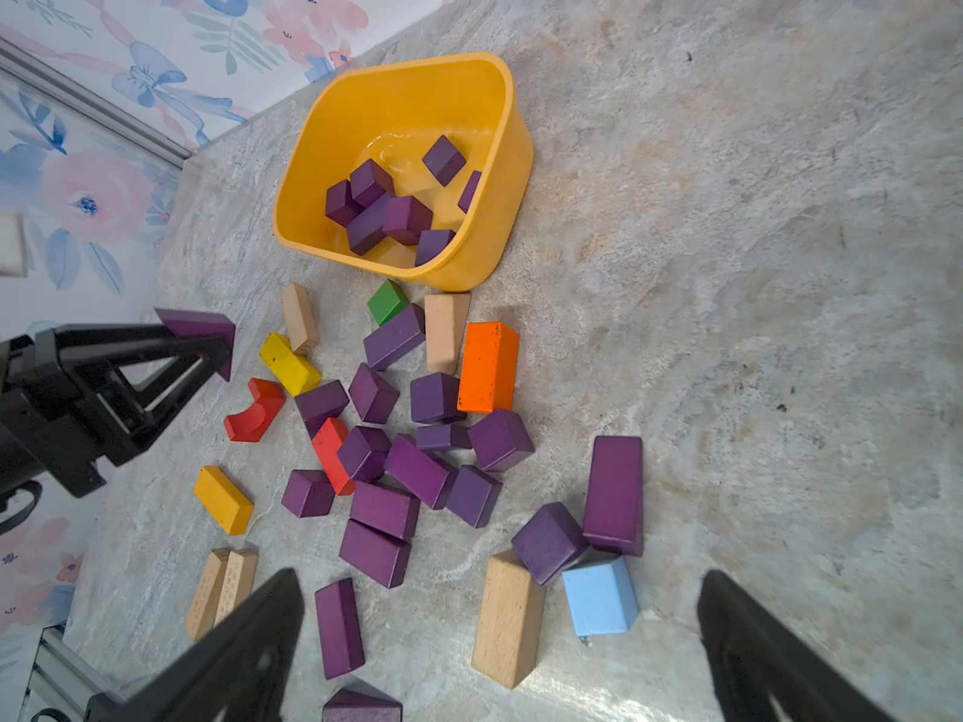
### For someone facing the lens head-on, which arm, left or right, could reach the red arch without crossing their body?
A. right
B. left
A

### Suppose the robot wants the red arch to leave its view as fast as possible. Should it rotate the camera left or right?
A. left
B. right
B

